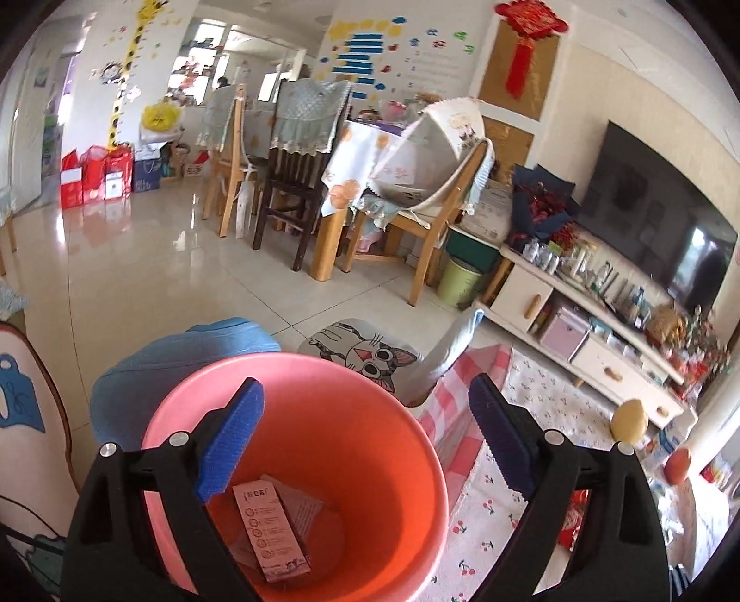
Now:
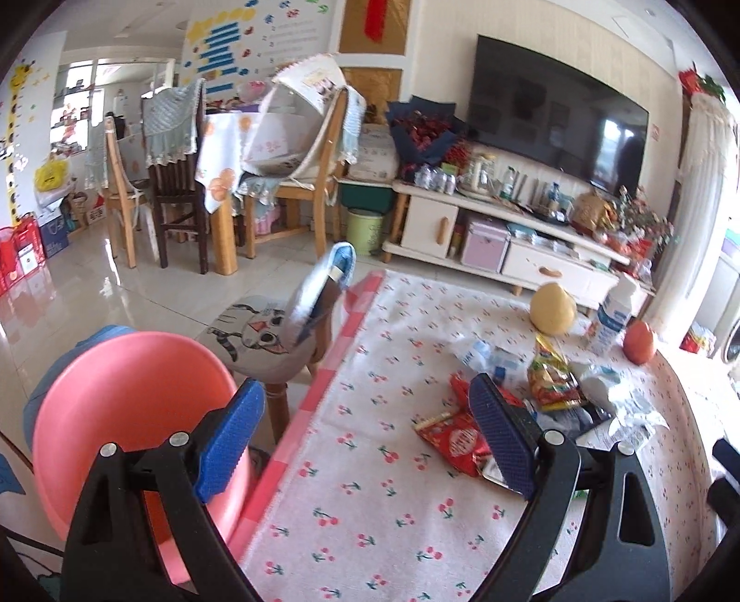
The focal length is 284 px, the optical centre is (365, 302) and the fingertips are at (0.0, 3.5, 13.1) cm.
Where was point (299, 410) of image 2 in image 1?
[452, 472]
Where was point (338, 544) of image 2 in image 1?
[471, 590]
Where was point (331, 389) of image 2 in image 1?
[479, 459]
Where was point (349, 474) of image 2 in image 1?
[486, 535]
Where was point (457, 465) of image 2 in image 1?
[559, 538]
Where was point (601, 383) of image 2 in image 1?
[655, 494]
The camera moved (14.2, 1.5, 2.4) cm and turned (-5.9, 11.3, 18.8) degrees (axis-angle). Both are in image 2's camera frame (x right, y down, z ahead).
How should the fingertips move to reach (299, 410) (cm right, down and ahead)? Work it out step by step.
In image 1: (452, 472)
Lens distortion: too large to triangulate
Estimated depth: about 23.8 cm
Right of the camera: about -5.9 cm
Down from the camera: about 9.8 cm
Offset = (right, down, depth) - fingertips = (-5.9, 9.8, 23.8) - (0.0, 3.5, 13.1) = (-5.9, 6.3, 10.7) cm
Between the fingers? no
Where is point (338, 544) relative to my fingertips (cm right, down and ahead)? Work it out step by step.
In image 1: (471, 590)
Lens distortion: too large to triangulate
Estimated depth: about 14.0 cm
Right of the camera: about -1.8 cm
Down from the camera: about 16.4 cm
Offset = (right, down, depth) - fingertips = (-1.8, 16.4, 14.0) - (0.0, 3.5, 13.1) = (-1.8, 12.9, 0.9) cm
Between the fingers? no
